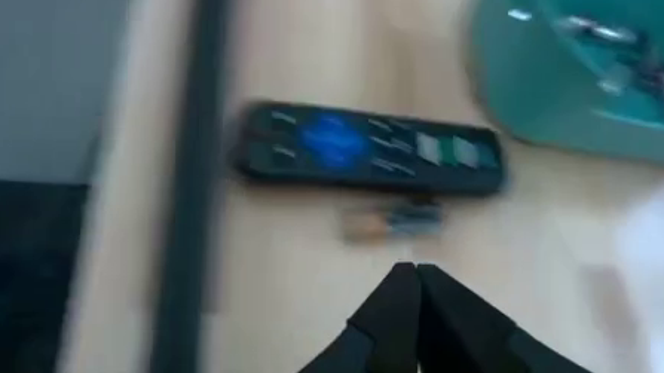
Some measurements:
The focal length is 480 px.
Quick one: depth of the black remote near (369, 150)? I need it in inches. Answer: 9.2 inches
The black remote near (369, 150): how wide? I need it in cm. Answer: 3.9 centimetres
